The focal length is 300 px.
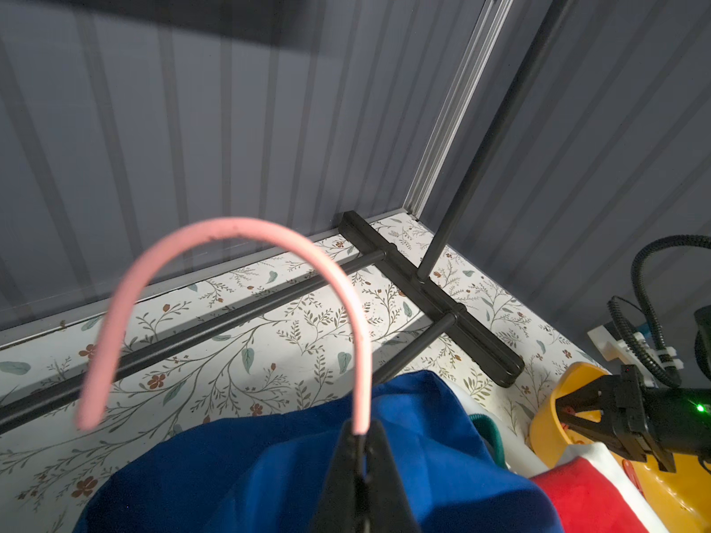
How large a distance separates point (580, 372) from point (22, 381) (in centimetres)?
62.8

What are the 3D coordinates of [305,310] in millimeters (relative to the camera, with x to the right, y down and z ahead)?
(-72, 60, 436)

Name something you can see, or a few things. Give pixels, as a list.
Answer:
- pink hanger hook [229,228]

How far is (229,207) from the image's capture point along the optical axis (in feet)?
1.418

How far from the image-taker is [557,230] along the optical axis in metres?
0.575

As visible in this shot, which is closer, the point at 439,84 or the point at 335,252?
the point at 335,252

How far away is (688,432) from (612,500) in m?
0.190

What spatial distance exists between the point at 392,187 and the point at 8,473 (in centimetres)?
66.8

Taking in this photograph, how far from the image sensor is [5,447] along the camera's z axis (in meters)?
0.249

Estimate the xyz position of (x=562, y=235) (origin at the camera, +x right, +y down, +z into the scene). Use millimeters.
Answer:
(399, -57, 570)

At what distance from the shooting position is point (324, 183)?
21.10 inches

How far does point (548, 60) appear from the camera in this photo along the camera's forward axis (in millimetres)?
512

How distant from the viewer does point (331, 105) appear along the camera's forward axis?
44.4cm

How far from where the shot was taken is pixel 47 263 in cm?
32.3

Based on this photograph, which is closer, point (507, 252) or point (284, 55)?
point (284, 55)

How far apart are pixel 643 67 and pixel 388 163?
0.413 m

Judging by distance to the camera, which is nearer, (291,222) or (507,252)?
(291,222)

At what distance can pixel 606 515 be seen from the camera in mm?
160
